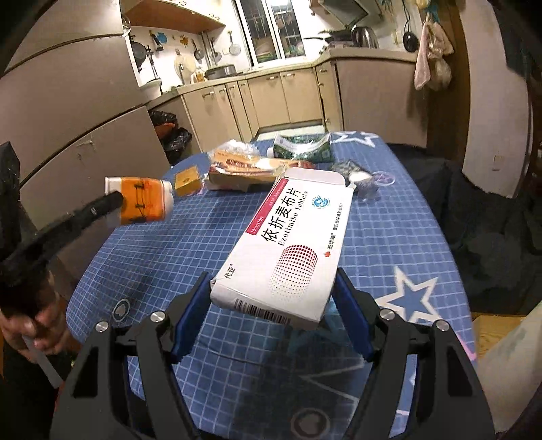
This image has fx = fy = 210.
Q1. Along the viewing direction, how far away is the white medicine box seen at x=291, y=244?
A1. It's about 12.1 cm away.

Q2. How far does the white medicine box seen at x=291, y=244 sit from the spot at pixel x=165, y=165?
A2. Roughly 81.1 cm in a straight line.

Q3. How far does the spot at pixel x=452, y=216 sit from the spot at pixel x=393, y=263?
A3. About 64.3 cm, straight-line.

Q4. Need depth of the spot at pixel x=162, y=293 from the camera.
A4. It's roughly 21.4 cm from the lens.

